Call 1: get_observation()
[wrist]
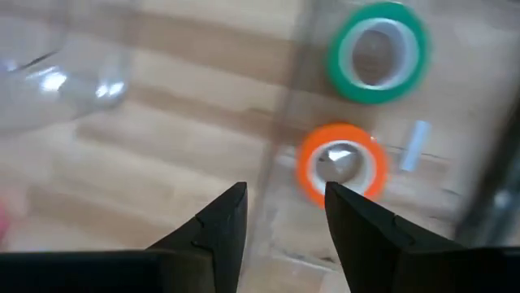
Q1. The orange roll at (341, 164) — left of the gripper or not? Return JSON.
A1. {"result": false}

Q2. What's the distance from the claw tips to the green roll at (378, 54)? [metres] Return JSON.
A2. {"result_m": 0.136}

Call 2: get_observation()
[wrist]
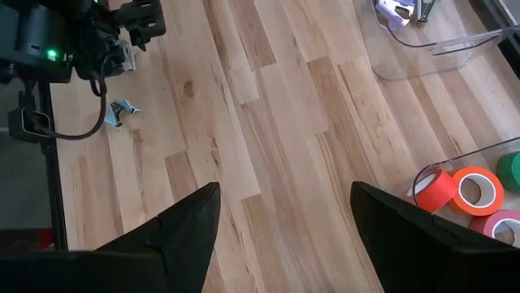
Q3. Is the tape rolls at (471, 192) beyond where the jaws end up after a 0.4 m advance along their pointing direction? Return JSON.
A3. {"result": false}

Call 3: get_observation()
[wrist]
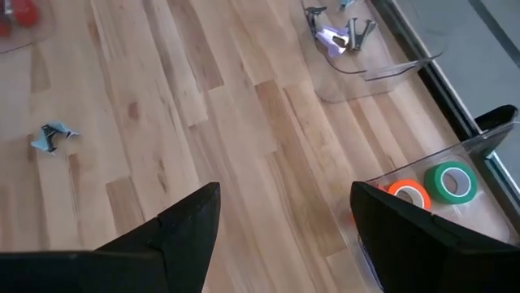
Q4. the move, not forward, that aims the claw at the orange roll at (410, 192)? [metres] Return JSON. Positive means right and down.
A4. {"right_m": 0.199, "down_m": 0.137}

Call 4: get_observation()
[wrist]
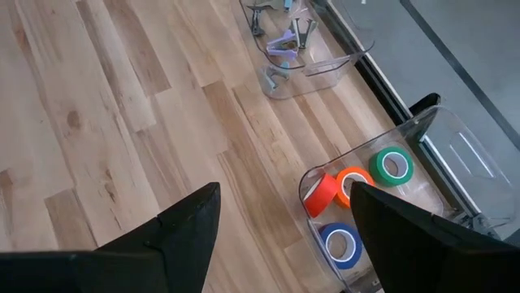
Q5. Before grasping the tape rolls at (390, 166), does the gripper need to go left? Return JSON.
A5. {"result": false}

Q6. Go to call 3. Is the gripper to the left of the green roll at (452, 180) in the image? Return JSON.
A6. {"result": true}

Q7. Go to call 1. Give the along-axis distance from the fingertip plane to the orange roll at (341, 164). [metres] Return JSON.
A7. {"result_m": 0.097}

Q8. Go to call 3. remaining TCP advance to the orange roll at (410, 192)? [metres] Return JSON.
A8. {"result_m": 0.234}

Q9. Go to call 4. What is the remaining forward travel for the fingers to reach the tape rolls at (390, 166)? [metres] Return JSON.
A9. {"result_m": 0.282}

